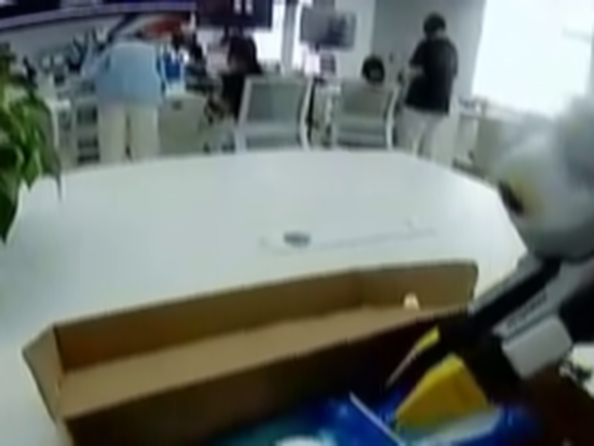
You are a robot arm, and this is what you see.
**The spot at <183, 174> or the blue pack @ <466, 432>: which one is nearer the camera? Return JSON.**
{"value": "blue pack @ <466, 432>"}

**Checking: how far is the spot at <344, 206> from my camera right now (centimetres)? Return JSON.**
{"value_cm": 80.1}

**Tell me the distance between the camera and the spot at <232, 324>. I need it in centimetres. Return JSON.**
{"value_cm": 38.9}

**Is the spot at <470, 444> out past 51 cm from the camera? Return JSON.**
{"value": false}

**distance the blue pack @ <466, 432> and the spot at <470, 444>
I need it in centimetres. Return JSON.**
{"value_cm": 1.0}

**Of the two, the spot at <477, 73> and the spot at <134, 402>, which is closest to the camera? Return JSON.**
{"value": "spot at <134, 402>"}

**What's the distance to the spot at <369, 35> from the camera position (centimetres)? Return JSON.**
{"value_cm": 592.9}

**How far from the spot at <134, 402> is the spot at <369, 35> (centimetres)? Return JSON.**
{"value_cm": 644.7}

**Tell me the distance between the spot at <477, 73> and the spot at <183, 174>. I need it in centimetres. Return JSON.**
{"value_cm": 500.4}

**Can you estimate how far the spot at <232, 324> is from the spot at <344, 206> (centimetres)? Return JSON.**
{"value_cm": 45.0}

